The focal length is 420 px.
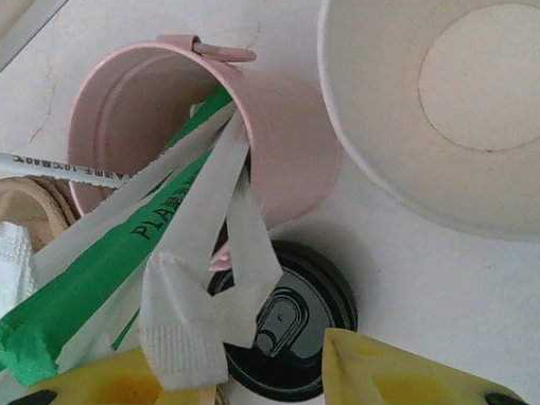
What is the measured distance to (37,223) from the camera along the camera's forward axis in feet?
0.925

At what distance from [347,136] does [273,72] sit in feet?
0.557

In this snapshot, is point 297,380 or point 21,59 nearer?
point 297,380

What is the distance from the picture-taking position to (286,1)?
0.246 m

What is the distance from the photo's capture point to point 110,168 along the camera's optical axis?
20.2cm

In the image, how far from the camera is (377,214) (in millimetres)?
244

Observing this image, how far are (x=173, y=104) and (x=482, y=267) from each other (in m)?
0.189

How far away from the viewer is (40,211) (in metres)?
0.268

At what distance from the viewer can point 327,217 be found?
0.842 feet

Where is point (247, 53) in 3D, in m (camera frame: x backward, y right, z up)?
(-0.182, -0.010, 0.066)

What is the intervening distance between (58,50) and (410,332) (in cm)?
33.2

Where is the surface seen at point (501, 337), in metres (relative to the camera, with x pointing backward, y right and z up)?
(-0.226, 0.125, -0.073)

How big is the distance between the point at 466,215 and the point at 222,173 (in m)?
0.063

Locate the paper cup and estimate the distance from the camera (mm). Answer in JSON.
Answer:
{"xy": [478, 82], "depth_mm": 179}

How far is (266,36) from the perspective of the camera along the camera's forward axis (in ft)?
0.835

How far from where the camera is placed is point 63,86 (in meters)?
0.333

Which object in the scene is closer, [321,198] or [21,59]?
[321,198]

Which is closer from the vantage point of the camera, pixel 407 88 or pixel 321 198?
pixel 407 88
